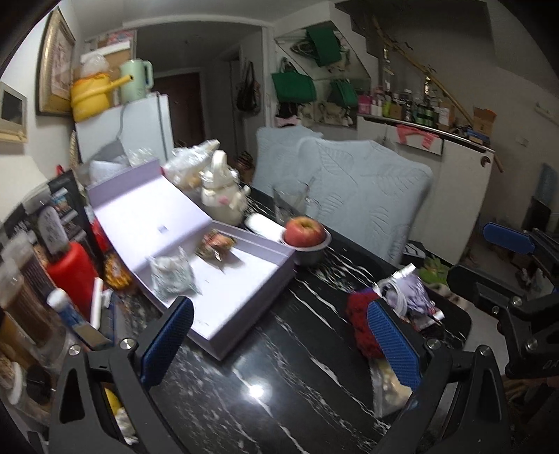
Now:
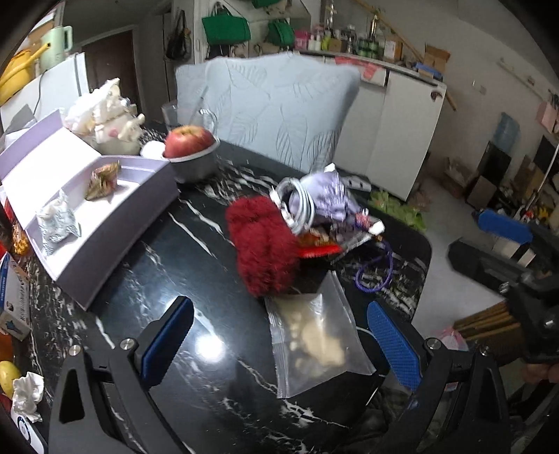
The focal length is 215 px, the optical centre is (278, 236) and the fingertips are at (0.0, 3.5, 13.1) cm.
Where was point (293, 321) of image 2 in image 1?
[385, 373]
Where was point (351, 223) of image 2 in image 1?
[425, 314]
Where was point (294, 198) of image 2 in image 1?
[391, 294]
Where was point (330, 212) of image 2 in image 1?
[415, 307]
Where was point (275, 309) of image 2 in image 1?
[375, 365]
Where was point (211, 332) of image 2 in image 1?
[334, 380]
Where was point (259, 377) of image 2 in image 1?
[363, 406]
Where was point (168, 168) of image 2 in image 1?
[293, 255]
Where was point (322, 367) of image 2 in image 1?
[400, 399]
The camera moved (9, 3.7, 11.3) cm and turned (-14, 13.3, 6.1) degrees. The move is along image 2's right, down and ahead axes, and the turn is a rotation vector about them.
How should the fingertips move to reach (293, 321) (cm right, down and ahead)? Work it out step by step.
In image 1: (385, 373)
Lens distortion: too large to triangulate
Depth ≈ 17.9 cm
Right of the camera ≈ 1.3 cm
Down from the camera ≈ 7.5 cm
From the fingertips = (right, down, depth) - fingertips = (1.3, 7.5, 17.9) - (0.0, 3.5, 13.1) = (1.3, 4.0, 4.8) cm
If I closed now, would that point be between the fingertips? no
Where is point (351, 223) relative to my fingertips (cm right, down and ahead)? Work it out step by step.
In image 1: (425, 314)
Lens distortion: too large to triangulate
Depth ≈ 19.1 cm
Right of the camera ≈ 6.8 cm
Down from the camera ≈ -1.2 cm
From the fingertips = (right, down, depth) - fingertips = (6.8, -1.2, 19.1) - (0.0, 3.5, 13.1) = (6.8, -4.7, 6.0) cm
If I closed now, would that point be between the fingertips? no
